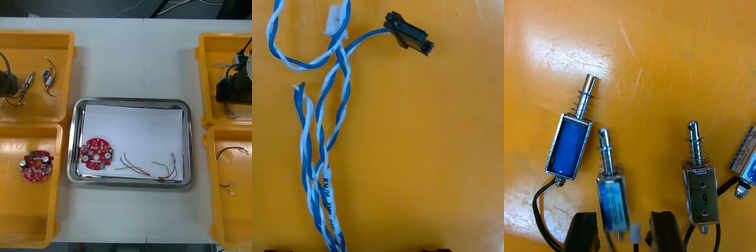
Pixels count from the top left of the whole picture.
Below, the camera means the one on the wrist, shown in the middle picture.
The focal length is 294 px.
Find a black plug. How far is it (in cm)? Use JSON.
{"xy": [409, 33], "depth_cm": 7.4}
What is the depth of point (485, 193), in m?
0.10
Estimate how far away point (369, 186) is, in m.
0.09
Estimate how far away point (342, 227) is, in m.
0.10
